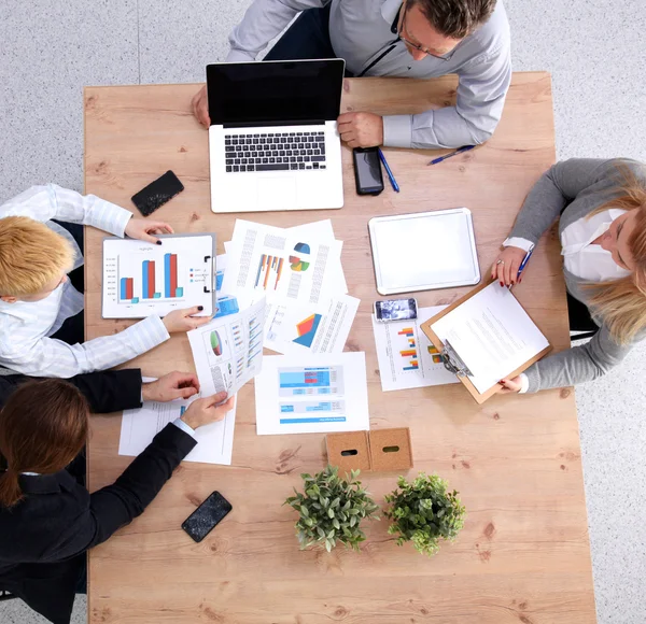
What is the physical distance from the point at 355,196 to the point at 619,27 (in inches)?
60.1

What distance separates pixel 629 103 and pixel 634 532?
1.52 meters

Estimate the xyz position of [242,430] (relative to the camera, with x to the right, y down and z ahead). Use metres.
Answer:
(-0.18, 0.27, 1.30)

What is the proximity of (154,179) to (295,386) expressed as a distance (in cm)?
60

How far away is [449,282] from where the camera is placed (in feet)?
4.49

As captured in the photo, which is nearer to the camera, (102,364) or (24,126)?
(102,364)

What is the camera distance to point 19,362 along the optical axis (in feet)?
4.15

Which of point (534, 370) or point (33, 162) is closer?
point (534, 370)

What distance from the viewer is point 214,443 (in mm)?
1287

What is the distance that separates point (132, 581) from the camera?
1.22m

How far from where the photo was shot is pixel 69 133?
2.09 meters

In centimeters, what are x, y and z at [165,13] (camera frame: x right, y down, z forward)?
(-59, -111, 215)

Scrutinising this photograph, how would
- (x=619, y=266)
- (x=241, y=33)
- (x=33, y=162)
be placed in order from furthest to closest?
(x=33, y=162) → (x=241, y=33) → (x=619, y=266)

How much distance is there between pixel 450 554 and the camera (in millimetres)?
1258

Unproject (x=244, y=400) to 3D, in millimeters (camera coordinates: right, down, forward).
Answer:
(-176, 200, 1305)

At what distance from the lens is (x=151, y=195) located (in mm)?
1374

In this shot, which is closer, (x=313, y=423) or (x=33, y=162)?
(x=313, y=423)

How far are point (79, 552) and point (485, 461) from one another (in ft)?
2.90

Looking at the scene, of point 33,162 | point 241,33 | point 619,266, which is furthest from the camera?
point 33,162

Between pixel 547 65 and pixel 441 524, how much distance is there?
179cm

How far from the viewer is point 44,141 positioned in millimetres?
2086

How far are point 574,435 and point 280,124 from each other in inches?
39.3

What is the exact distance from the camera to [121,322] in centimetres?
134
